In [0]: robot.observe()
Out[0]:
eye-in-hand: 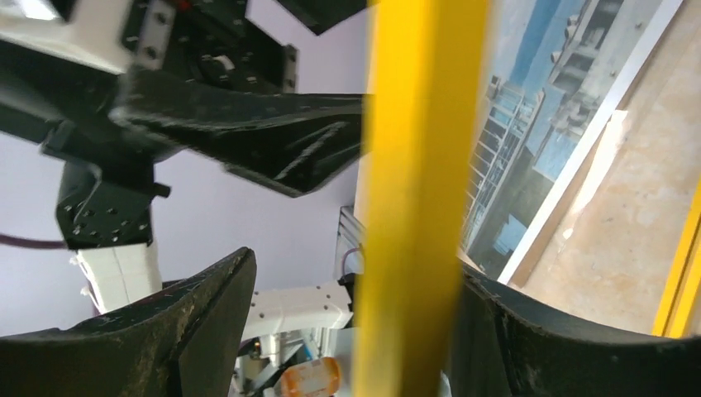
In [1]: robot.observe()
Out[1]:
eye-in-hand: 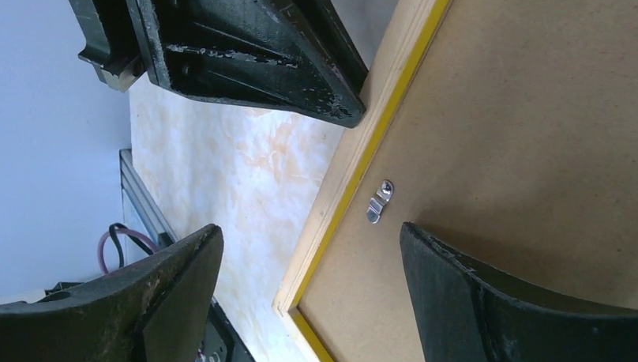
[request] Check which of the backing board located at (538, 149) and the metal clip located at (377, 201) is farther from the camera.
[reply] the metal clip
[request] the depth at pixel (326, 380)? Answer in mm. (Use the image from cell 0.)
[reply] about 881 mm
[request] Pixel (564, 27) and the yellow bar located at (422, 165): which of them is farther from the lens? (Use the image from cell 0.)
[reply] pixel (564, 27)
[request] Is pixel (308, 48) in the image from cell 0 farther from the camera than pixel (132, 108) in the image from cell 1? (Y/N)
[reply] Y
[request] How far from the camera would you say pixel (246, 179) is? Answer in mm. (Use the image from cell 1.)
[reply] about 273 mm
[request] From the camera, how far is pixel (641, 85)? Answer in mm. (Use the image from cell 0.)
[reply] about 315 mm
